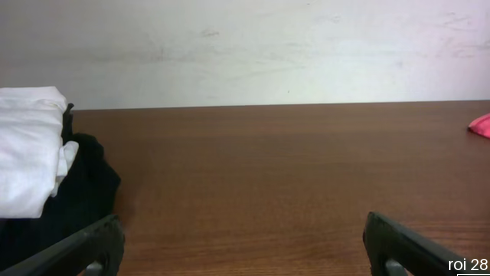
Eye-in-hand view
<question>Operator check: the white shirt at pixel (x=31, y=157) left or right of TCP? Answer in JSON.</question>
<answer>{"answer": "left"}</answer>
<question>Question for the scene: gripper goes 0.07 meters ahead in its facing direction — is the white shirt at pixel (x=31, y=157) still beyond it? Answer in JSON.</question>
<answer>{"answer": true}</answer>
